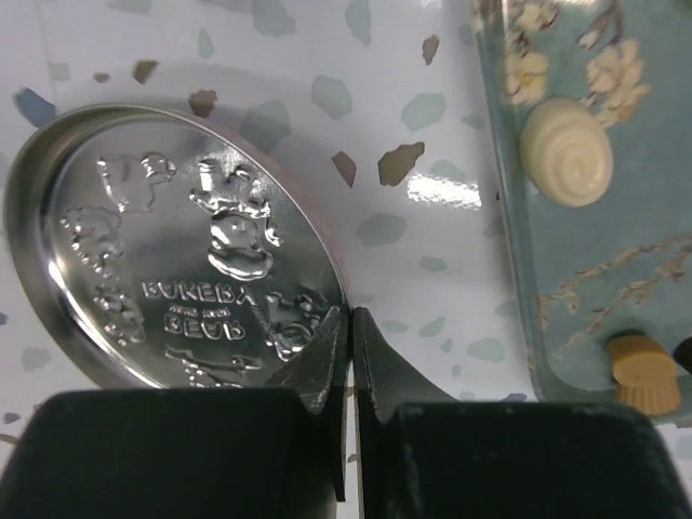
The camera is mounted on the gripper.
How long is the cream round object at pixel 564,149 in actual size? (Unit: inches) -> 1.4 inches
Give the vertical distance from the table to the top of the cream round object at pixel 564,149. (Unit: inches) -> 0.8 inches
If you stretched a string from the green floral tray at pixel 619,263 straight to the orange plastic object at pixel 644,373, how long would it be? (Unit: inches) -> 2.0 inches
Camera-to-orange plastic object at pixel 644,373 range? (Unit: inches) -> 7.1 inches
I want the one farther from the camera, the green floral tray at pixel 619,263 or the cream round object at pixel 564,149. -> the green floral tray
